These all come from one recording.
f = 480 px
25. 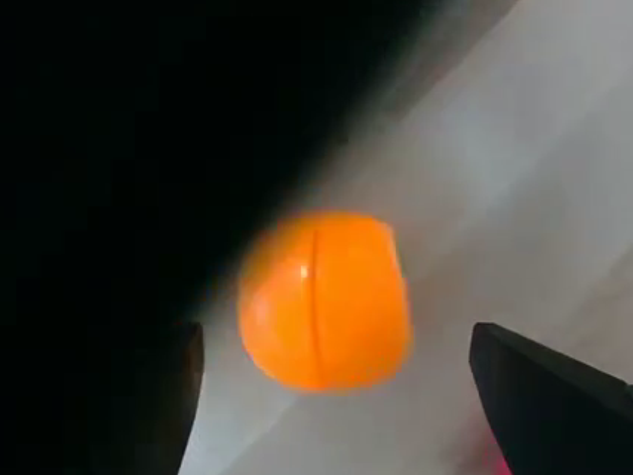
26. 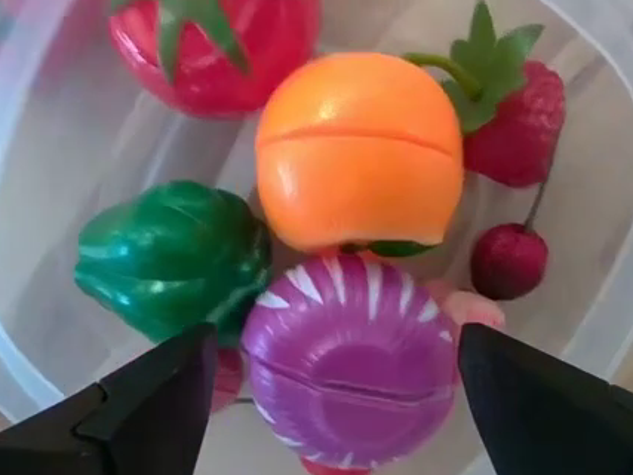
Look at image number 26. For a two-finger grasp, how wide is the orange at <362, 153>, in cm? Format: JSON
{"estimate_cm": 4.7}
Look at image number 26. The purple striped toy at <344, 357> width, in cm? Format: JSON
{"estimate_cm": 4.7}
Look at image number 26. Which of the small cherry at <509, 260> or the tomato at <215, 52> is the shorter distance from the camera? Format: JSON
{"estimate": "tomato"}
